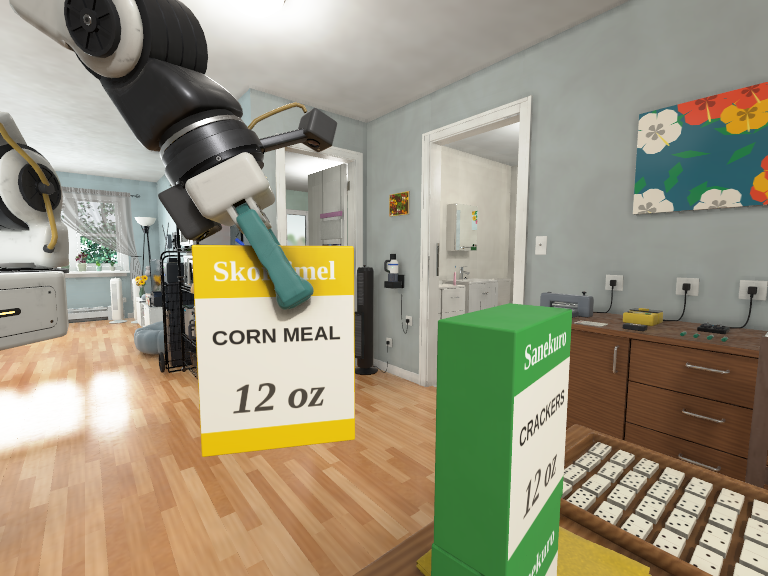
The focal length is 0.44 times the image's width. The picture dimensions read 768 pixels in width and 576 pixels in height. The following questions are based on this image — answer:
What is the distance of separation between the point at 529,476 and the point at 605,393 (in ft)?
5.47

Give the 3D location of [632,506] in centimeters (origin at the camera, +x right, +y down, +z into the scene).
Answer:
(37.4, 32.9, 54.0)

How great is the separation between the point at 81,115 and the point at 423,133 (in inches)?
127.58

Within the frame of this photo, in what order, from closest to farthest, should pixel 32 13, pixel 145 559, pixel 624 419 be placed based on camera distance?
pixel 32 13 → pixel 145 559 → pixel 624 419

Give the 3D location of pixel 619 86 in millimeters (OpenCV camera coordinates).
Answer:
(1243, -1063, 1895)

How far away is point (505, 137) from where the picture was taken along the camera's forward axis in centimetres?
396.9

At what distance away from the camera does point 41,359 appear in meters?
3.87

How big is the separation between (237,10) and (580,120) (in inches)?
78.23

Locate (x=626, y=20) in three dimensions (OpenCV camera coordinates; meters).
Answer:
(1.253, -1.382, 1.855)

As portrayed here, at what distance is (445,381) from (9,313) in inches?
18.23

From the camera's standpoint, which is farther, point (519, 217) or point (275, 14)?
point (519, 217)

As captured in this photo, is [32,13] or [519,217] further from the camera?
[519,217]

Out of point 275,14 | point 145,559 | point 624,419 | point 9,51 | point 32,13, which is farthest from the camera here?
point 9,51

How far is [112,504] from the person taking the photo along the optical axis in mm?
1628

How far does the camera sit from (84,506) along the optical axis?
1.61 meters

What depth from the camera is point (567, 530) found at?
49.7 centimetres

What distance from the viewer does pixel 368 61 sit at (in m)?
2.43

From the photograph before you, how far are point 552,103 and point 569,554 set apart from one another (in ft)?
7.79

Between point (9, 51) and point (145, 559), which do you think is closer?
point (145, 559)

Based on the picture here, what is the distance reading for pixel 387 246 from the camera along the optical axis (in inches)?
134.43

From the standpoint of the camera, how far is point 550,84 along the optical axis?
2.17m

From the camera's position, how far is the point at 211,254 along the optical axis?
244 millimetres

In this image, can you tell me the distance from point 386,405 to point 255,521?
1.32m
